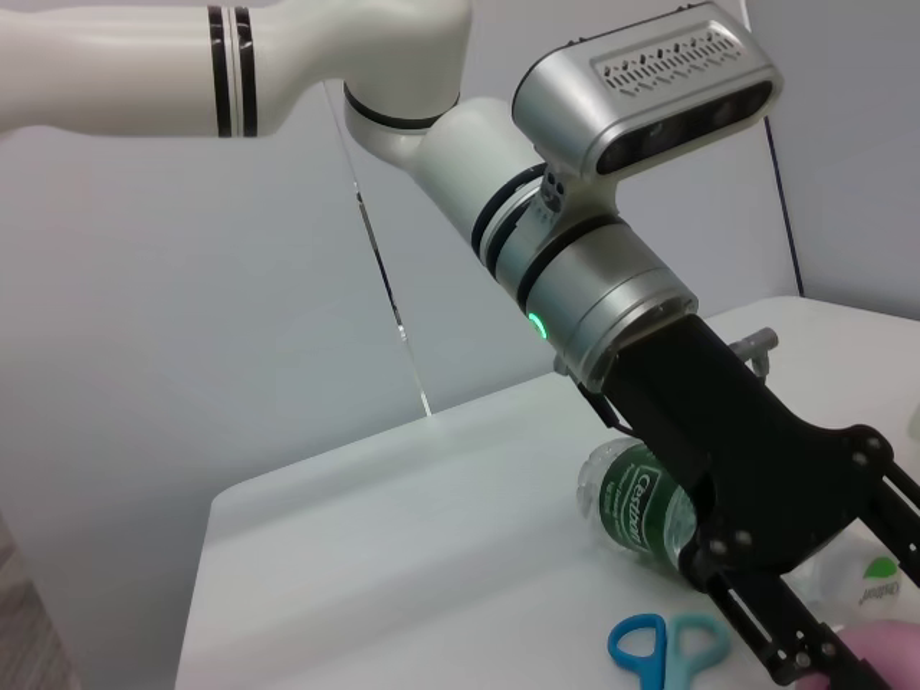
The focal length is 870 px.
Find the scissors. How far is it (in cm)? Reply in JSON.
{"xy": [666, 669], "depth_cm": 37.8}
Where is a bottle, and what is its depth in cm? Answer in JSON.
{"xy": [634, 506], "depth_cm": 44.3}
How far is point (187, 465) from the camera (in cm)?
81.4
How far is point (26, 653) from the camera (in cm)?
217.1
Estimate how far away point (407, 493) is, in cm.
66.5
